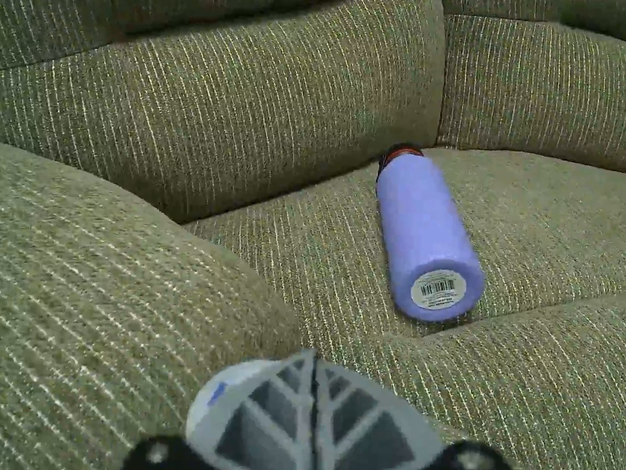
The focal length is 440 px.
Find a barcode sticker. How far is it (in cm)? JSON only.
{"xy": [438, 289], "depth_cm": 35.1}
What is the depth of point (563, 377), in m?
0.33
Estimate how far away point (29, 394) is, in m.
0.15
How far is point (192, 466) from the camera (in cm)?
7.5
